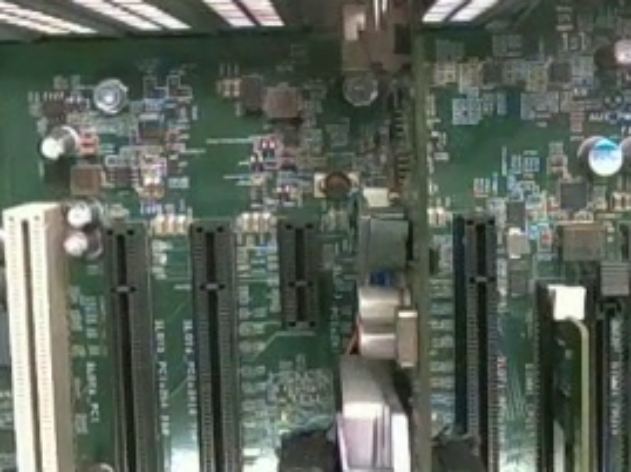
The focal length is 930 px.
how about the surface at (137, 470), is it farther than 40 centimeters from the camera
No.
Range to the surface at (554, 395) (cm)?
Approximately 22.0 centimeters.
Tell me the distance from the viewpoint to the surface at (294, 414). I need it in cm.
Approximately 22.5 centimeters.
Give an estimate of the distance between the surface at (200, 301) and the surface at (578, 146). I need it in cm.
Approximately 9.6 centimeters.
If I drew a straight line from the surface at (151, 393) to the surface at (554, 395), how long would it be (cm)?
Approximately 9.6 centimeters.
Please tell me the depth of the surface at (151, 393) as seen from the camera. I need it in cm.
Approximately 22.4 centimeters.
